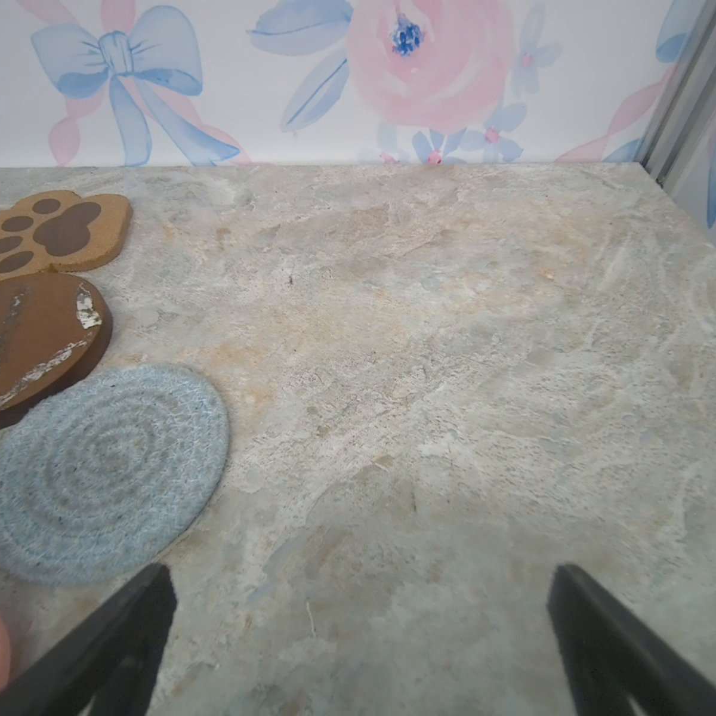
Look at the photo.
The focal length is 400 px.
| sideways offset of the pale blue coaster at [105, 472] from fingertips | left 0.11 meters |
| the pale blue coaster along-axis distance ahead of gripper | 0.08 meters |
